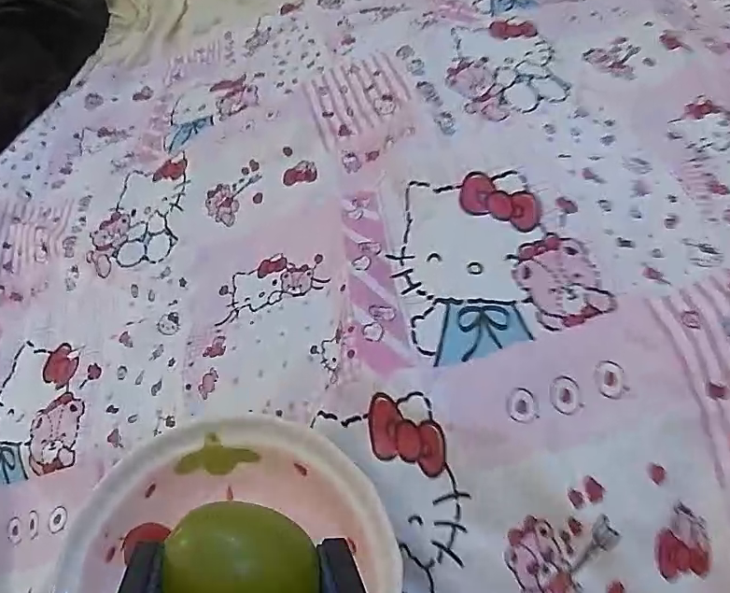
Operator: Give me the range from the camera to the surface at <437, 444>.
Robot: Approximately 0.258 metres.
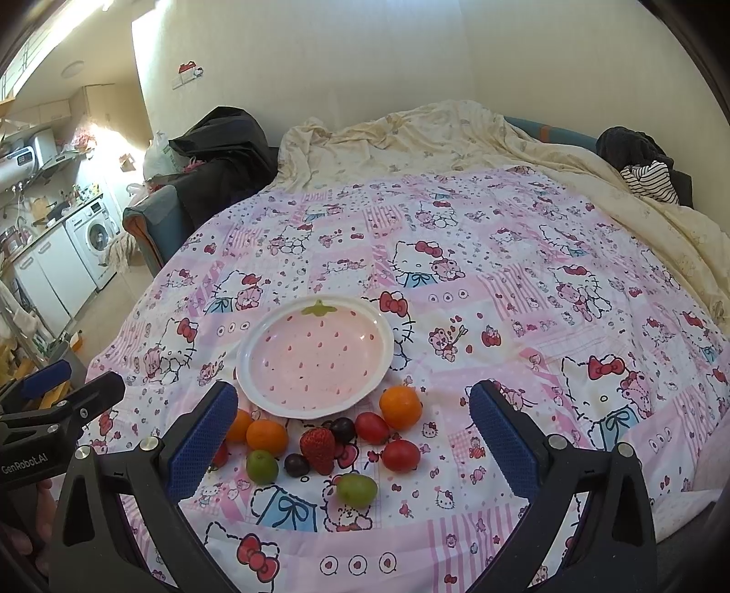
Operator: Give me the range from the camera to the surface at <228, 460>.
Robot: Approximately 0.244 metres.
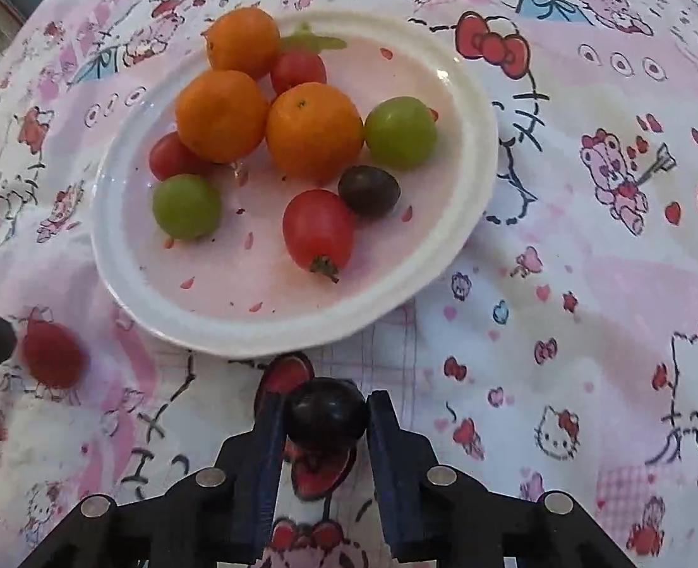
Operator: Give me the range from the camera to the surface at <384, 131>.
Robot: Approximately 0.157 metres.
